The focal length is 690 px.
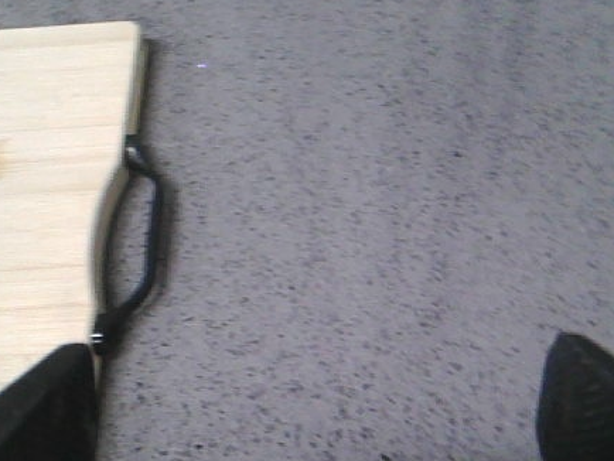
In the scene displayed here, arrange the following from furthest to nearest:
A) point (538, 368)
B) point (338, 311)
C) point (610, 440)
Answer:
point (338, 311)
point (538, 368)
point (610, 440)

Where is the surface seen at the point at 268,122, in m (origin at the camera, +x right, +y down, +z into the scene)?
(-0.021, -0.057, 0.365)

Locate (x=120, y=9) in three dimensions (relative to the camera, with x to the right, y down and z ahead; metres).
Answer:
(-0.114, -0.136, 0.425)

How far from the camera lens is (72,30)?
39.0 cm

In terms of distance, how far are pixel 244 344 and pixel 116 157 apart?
11.3 centimetres

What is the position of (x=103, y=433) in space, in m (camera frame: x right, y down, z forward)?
(-0.080, 0.080, 0.283)

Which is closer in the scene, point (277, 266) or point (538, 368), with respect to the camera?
point (538, 368)

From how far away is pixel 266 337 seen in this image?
29.9 cm

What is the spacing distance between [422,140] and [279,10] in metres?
0.131

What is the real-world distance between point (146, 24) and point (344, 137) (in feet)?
0.494

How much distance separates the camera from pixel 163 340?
0.302 m

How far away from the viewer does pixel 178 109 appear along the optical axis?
0.375 m

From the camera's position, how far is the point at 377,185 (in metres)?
0.336

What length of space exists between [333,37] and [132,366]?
8.45 inches

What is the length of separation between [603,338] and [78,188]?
0.242 meters

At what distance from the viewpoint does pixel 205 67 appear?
1.285 ft

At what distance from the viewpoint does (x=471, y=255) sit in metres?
0.312

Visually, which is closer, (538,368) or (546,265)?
(538,368)

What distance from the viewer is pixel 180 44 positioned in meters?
0.403

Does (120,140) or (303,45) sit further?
(303,45)

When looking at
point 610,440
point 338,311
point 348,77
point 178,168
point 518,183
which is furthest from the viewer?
point 348,77

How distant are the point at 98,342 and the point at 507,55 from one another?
0.842 ft

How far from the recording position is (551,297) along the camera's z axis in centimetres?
29.7
